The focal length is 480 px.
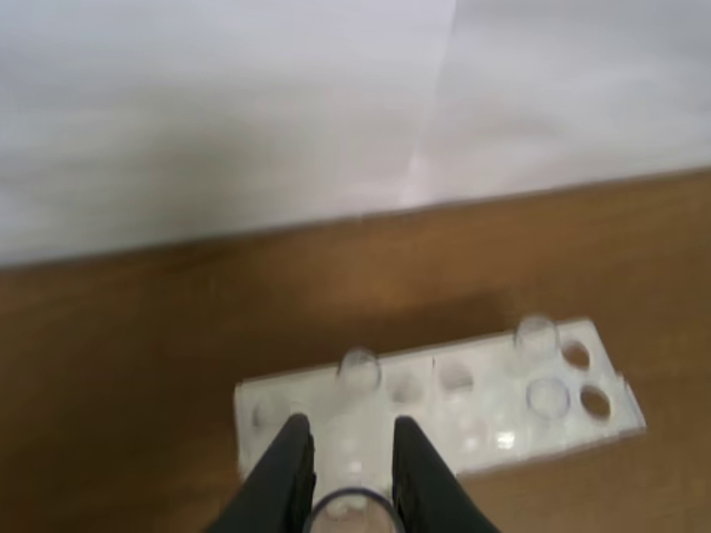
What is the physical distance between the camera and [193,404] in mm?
301

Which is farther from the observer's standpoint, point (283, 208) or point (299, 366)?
point (283, 208)

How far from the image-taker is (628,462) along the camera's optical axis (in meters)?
0.30

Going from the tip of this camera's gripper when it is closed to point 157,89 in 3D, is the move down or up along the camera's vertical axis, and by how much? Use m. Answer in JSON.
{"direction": "up", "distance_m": 0.127}

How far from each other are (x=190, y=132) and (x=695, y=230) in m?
0.39

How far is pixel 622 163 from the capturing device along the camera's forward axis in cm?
38.9

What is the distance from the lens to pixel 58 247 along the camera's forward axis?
33.8 cm

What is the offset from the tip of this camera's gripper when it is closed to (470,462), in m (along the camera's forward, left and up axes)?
(0.116, -0.051, -0.051)

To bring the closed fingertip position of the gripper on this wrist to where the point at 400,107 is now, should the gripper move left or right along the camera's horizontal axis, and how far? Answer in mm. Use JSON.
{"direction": "right", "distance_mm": 28}

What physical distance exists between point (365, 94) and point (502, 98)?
9.1 centimetres

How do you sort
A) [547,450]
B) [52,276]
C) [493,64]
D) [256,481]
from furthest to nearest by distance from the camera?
[52,276]
[493,64]
[547,450]
[256,481]

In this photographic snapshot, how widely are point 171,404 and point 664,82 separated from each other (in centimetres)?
38.4

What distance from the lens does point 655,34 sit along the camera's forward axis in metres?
0.28

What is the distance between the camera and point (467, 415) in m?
0.22

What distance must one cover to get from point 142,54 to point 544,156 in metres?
0.28

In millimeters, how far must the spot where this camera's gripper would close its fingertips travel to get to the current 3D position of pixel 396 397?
128

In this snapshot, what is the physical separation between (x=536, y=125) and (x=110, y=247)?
12.45 inches

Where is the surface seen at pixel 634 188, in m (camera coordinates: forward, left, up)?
(0.405, -0.236, 0.066)

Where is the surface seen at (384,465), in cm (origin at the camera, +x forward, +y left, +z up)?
(21.0, -1.3, -8.7)

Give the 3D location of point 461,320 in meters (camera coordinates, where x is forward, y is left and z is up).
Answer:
(0.338, -0.074, -0.038)

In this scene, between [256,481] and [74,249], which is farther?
[74,249]

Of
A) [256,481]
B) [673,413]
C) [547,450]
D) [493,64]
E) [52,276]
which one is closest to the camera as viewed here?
[256,481]

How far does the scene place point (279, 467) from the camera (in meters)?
0.07

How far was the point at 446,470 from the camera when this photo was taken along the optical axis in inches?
2.91

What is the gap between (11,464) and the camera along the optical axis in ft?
0.92

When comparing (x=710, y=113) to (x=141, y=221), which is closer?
(x=141, y=221)

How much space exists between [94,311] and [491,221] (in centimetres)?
30.0
